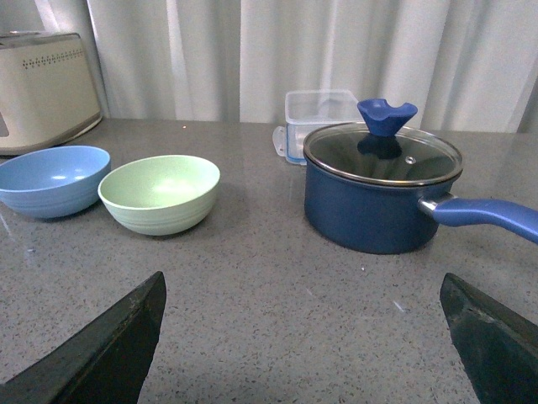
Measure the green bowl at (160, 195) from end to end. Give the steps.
True span ≈ 11.8 cm
Opposite edges: (104, 205), (217, 186)
Span in pixels = √((217 − 104)² + (205 − 186)²) = 115 px
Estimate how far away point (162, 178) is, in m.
0.446
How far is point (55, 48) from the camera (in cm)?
63.1
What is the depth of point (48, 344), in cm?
26.3
